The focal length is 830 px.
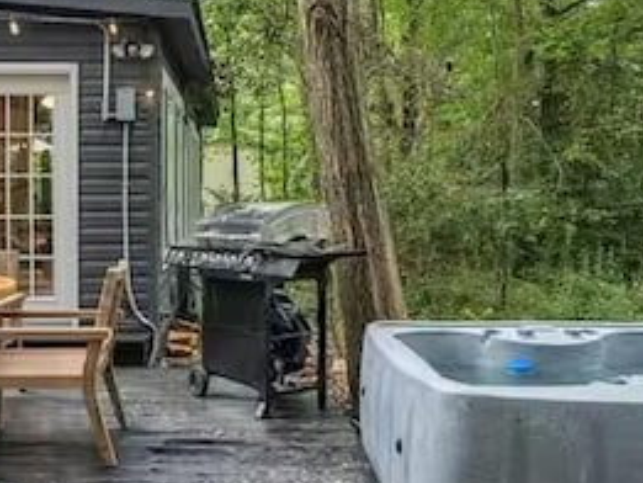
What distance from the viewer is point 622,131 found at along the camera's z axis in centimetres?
893

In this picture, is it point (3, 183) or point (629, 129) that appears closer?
point (3, 183)

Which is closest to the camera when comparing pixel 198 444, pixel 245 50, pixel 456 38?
pixel 198 444

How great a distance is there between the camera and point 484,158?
891 cm

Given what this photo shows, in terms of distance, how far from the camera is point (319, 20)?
4591 millimetres

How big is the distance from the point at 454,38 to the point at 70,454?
7586mm

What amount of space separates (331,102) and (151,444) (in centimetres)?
206

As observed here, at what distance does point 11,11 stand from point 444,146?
5.03 metres

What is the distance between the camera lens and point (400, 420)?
3045 mm

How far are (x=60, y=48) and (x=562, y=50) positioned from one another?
214 inches

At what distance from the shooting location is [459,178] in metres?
8.51

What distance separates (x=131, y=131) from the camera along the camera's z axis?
5.52m

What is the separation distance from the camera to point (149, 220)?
5.59 metres

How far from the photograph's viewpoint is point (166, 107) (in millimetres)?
6259

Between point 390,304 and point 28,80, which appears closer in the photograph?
point 390,304

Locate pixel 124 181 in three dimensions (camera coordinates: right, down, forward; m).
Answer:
(-1.34, -0.41, 5.54)

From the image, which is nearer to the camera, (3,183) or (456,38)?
(3,183)

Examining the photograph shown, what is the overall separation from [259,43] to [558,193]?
5.47 metres

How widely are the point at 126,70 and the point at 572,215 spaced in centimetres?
477

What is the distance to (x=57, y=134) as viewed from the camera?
18.1ft

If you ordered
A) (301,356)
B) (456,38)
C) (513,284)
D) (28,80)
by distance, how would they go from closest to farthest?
1. (301,356)
2. (28,80)
3. (513,284)
4. (456,38)

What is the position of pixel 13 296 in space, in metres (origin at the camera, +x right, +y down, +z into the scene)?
(-1.51, 0.27, 3.96)

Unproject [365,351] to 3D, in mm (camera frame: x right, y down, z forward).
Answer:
(194, 499, 3842)
